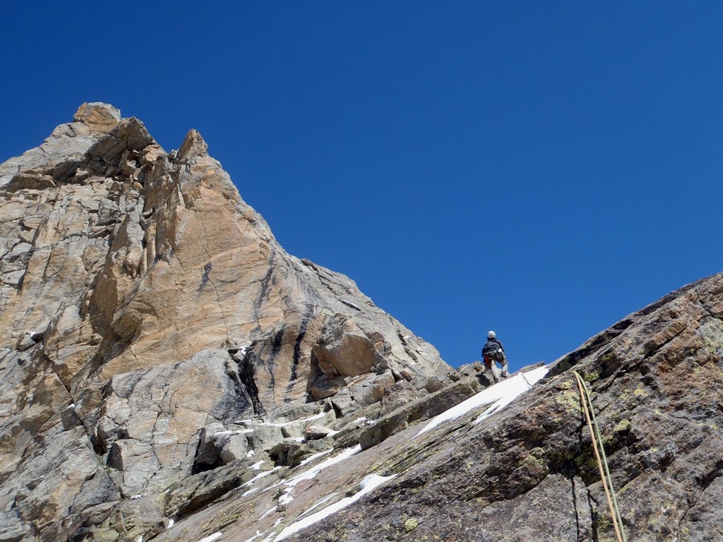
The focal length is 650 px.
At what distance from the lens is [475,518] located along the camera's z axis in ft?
33.3

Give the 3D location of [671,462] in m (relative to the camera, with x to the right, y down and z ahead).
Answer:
(4.76, 2.94, 9.93)

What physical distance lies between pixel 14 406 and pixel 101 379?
29.6 feet

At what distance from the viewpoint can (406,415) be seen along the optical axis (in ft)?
66.1

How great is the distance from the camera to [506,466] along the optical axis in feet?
34.7

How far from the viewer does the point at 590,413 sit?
10.8m

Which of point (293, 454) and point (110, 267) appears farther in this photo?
point (110, 267)

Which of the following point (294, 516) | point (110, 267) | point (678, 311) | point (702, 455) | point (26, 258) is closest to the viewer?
point (702, 455)

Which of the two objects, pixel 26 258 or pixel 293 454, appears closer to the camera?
pixel 293 454

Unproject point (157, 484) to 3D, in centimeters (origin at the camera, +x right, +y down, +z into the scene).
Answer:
(-867, 906, 2741)

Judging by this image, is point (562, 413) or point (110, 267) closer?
point (562, 413)

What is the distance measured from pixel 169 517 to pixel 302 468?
6.15 m

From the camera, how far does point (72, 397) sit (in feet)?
124

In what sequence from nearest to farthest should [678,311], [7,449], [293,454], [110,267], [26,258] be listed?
[678,311]
[293,454]
[7,449]
[110,267]
[26,258]

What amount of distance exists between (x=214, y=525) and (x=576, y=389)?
40.3 feet

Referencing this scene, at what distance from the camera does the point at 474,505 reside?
34.0 ft

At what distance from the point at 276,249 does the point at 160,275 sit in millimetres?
8094

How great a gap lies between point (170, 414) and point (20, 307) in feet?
83.1

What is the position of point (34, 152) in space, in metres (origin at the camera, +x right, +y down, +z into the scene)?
(-33.51, -12.09, 66.19)

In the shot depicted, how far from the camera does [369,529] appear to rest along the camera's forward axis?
1074 centimetres

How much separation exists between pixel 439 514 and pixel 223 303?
31527 millimetres

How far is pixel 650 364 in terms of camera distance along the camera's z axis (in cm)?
1121

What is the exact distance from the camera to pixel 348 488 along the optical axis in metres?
13.8
